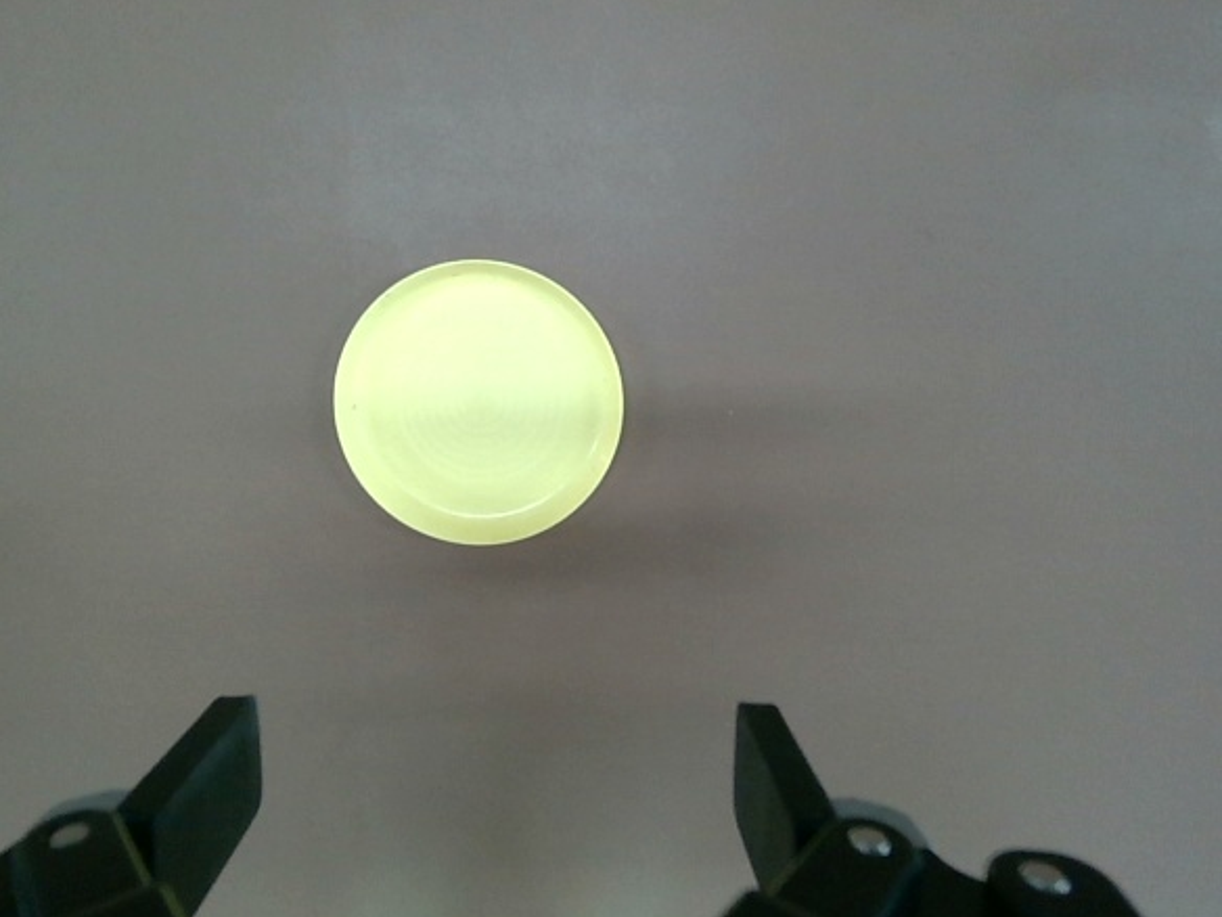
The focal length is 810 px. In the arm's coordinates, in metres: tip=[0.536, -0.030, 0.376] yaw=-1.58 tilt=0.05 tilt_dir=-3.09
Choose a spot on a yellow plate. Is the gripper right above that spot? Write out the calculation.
Yellow plate: pixel (480, 400)
Where the gripper would land: (533, 420)
Gap right in the picture ≈ -0.035 m
Gap up in the picture ≈ 0.014 m
Picture right, in the arm's axes = (cos(yaw), sin(yaw)) = (cos(-1.58), sin(-1.58)) = (-0.009, -1.000)
Picture up, in the arm's axes = (-sin(yaw), cos(yaw)) = (1.000, -0.009)
Move = gap right * picture right + gap up * picture up = -0.035 * (-0.009, -1.000) + 0.014 * (1.000, -0.009) = (0.014, 0.035) m
New position = tip + move = (0.536, -0.030) + (0.014, 0.035) = (0.550, 0.005) m
Distance to move = sqrt(0.014^2 + 0.035^2) = 0.038 m
Lined up (within 0.02 m)? 0.038 >= 0.02, so no
